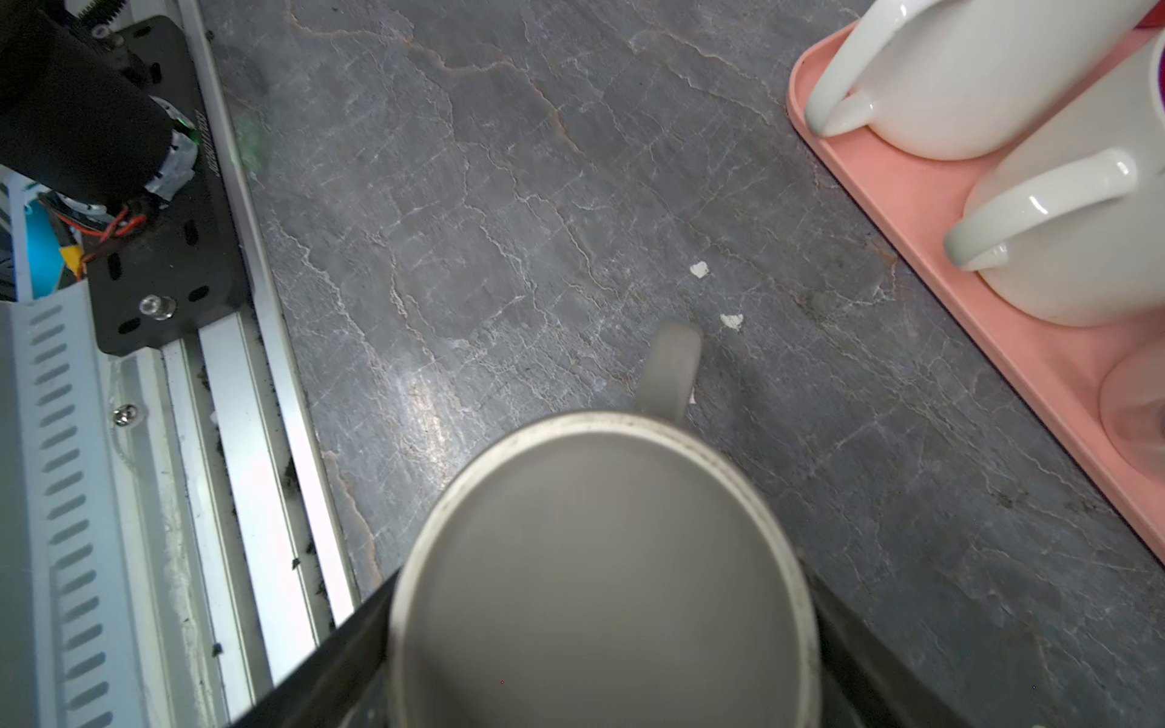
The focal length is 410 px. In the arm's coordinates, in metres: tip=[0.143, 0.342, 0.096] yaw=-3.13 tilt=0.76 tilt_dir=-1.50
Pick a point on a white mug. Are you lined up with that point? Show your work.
White mug: at (952, 71)
Where the gripper would land if it went straight down: (604, 534)
Error right in the image ≈ 0.148 m
Error up in the image ≈ 0.173 m
Image right, in the arm's axes = (cos(yaw), sin(yaw)) = (cos(-3.13), sin(-3.13)) = (-1.000, -0.012)
Image up, in the arm's axes = (-sin(yaw), cos(yaw)) = (0.012, -1.000)
Move = error right * image right + error up * image up = 0.148 * (-1.000, -0.012) + 0.173 * (0.012, -1.000) = (-0.146, -0.175) m
New position = tip + move = (0.143, 0.342) + (-0.146, -0.175) = (-0.003, 0.167) m
Length of the move = sqrt((-0.146)^2 + (-0.175)^2) = 0.228 m
Lined up (within 0.02 m)? 0.228 >= 0.02, so no
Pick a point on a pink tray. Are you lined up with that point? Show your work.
Pink tray: at (1053, 360)
Where the gripper would land if it went straight down: (604, 534)
Error right in the image ≈ 0.206 m
Error up in the image ≈ 0.070 m
Image right, in the arm's axes = (cos(yaw), sin(yaw)) = (cos(-3.13), sin(-3.13)) = (-1.000, -0.012)
Image up, in the arm's axes = (-sin(yaw), cos(yaw)) = (0.012, -1.000)
Move = error right * image right + error up * image up = 0.206 * (-1.000, -0.012) + 0.070 * (0.012, -1.000) = (-0.205, -0.072) m
New position = tip + move = (0.143, 0.342) + (-0.205, -0.072) = (-0.062, 0.270) m
Length of the move = sqrt((-0.205)^2 + (-0.072)^2) = 0.217 m
Lined up (within 0.02 m)? 0.217 >= 0.02, so no
